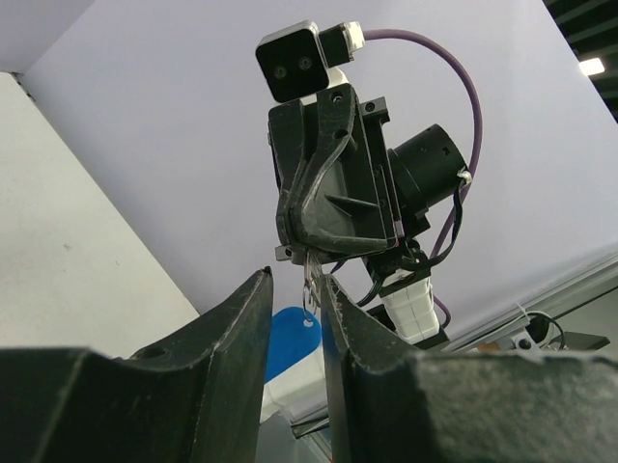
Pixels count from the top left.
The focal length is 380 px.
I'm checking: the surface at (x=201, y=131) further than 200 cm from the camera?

No.

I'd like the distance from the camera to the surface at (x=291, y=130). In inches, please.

Around 8.8 in.

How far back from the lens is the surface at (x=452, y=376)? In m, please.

Close to 0.032 m.

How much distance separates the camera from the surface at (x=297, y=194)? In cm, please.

I'd say 16.2 cm.

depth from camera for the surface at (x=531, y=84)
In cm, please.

It's about 71.6 cm away.

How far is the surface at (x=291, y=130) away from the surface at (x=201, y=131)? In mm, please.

It's about 654 mm.

